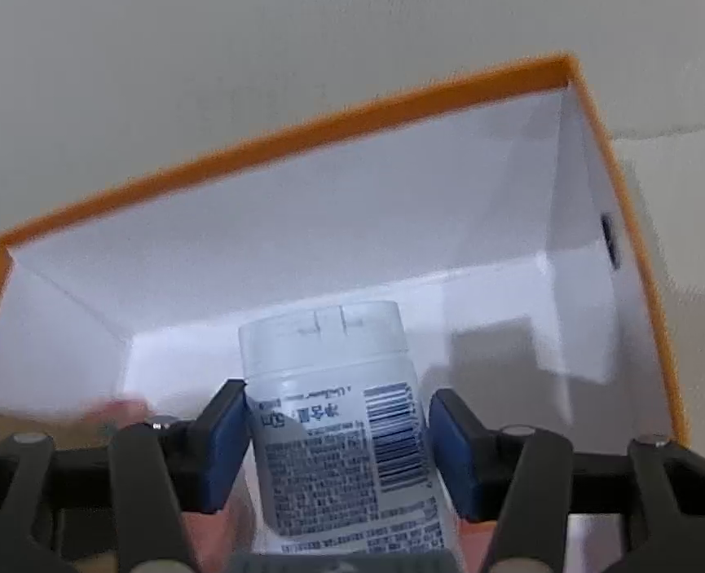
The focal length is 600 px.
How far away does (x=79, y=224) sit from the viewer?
0.31m

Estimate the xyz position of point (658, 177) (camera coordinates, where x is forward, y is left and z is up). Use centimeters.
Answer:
(33.5, -18.3, 6.4)

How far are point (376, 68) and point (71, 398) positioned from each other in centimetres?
29.1

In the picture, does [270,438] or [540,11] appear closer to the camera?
[270,438]

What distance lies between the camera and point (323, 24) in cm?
38.1

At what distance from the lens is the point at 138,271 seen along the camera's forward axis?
1.132 ft

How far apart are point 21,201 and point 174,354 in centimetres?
28.5

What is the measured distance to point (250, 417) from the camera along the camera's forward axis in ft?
0.44

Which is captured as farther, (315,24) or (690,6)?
(315,24)

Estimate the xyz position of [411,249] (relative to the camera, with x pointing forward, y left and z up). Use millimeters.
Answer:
(321, -31, 19)

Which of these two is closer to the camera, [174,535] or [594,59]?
[174,535]

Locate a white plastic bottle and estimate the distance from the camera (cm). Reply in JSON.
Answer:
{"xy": [338, 416], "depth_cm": 13.0}

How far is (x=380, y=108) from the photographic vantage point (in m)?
0.25

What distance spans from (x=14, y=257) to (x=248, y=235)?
0.15m

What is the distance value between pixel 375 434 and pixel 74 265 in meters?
0.27

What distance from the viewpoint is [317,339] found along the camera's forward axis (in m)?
0.14

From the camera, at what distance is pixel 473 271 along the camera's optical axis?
33.2 cm

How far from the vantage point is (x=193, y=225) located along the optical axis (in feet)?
1.00
